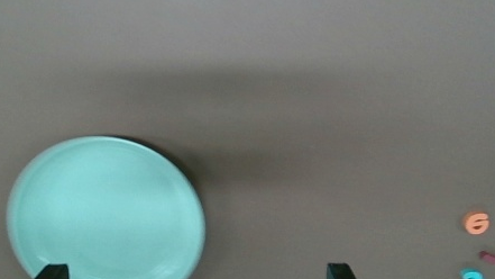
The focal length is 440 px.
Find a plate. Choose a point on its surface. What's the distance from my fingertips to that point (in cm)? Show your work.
Where the fingertips would meet: at (199, 273), depth: about 16.4 cm
Plate: at (100, 205), depth: about 46.2 cm
Ahead = object depth - fingertip depth = 46.2 - 16.4 = 29.8 cm
Right of the fingertips: about -12.4 cm
Down from the fingertips: about 4.1 cm
Distance = sqrt(ahead^2 + right^2 + down^2) = sqrt(29.8^2 + (-12.4)^2 + 4.1^2) = 32.5 cm
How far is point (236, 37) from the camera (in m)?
0.430
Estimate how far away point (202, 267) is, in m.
0.489
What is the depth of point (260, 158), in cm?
46.1
